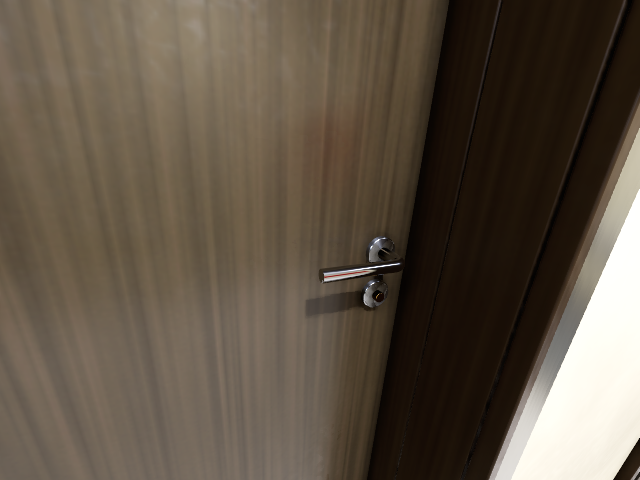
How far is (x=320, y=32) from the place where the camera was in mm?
294

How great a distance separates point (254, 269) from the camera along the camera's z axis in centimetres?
35.3

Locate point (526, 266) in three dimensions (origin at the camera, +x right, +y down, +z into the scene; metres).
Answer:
(0.225, 0.029, 0.280)

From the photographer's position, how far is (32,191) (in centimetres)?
24.2

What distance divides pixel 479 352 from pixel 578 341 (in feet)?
0.516

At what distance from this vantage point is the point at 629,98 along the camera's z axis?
0.674 feet

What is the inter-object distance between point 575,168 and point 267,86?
31.9cm

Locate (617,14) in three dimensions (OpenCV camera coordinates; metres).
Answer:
(0.239, -0.181, 0.207)

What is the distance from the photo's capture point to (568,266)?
0.816 feet

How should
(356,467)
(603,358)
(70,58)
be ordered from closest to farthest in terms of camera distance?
(70,58) < (603,358) < (356,467)

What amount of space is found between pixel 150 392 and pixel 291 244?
277mm

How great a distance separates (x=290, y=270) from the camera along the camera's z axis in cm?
37.5

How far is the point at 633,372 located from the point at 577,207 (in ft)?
2.007

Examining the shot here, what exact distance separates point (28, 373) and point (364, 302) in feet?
1.417

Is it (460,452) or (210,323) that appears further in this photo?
(460,452)

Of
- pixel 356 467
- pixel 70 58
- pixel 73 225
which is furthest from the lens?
pixel 356 467

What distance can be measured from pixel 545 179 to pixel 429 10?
26.3 centimetres

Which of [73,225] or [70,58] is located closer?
[70,58]

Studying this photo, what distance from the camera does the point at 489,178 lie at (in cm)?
31.0

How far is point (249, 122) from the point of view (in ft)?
0.965

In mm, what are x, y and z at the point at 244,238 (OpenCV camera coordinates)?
(-98, -2, 334)

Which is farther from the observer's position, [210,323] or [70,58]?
[210,323]

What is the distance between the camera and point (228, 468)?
0.450 m
